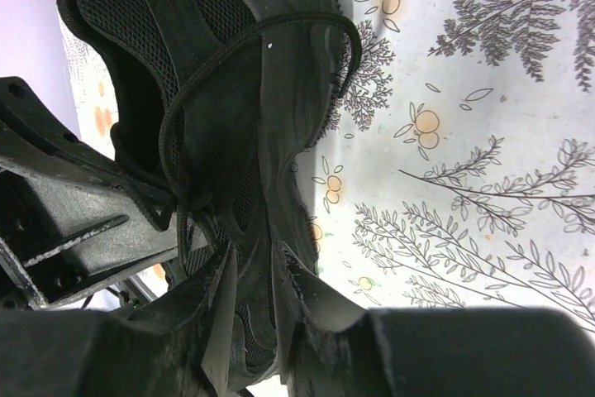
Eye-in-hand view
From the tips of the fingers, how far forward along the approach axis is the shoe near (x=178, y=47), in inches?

2.0 in

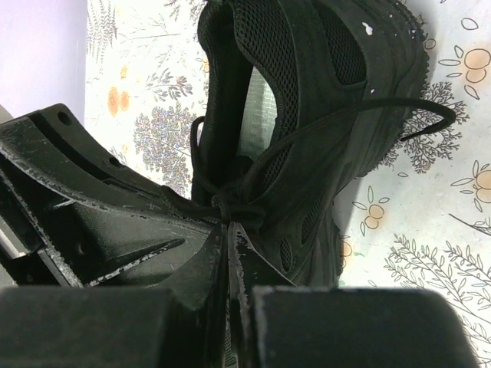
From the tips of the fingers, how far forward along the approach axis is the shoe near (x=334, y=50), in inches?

2.2 in

